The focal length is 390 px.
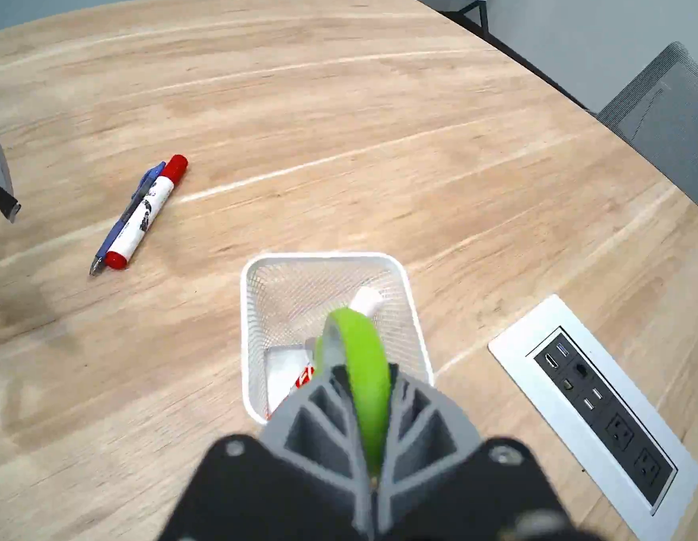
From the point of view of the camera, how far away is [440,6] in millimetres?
2298

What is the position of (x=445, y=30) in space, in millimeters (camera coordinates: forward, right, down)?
(770, 203, -511)

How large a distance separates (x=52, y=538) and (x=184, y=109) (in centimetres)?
43.8

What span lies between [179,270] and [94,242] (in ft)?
0.267

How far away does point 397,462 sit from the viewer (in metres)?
0.073

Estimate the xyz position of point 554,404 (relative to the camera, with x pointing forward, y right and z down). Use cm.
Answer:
(32.7, 18.4, 12.1)

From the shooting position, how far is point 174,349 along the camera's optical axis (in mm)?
291

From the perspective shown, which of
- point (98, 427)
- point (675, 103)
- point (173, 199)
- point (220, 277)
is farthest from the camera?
point (675, 103)

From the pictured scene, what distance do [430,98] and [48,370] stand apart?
22.92 inches

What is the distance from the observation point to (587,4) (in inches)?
73.84

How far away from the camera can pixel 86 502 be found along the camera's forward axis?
0.221 metres

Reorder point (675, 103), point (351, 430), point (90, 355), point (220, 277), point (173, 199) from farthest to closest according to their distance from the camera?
point (675, 103)
point (173, 199)
point (220, 277)
point (90, 355)
point (351, 430)

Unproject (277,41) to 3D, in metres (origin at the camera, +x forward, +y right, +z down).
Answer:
(0.587, -0.115, -0.363)

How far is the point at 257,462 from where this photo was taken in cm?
7.3

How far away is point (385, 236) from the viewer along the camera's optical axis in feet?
1.310

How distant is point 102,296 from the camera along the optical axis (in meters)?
0.302

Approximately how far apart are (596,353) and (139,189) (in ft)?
1.577

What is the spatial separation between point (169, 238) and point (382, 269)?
0.213 metres

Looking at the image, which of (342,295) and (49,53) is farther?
(49,53)

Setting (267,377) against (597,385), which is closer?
(267,377)

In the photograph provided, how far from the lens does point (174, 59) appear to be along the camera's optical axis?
50.6 cm

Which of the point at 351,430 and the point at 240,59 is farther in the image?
the point at 240,59

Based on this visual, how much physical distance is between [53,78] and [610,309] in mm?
741
